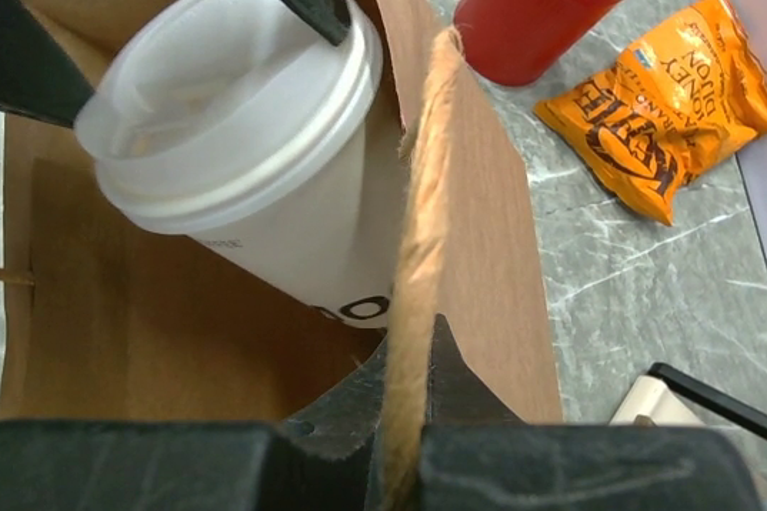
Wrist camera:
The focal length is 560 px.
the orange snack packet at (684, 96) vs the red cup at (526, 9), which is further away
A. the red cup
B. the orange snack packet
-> B
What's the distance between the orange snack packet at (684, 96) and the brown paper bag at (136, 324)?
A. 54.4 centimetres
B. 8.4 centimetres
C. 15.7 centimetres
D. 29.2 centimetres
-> A
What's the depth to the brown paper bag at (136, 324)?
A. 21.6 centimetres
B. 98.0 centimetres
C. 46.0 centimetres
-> A
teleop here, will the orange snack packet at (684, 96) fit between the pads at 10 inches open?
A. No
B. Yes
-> B
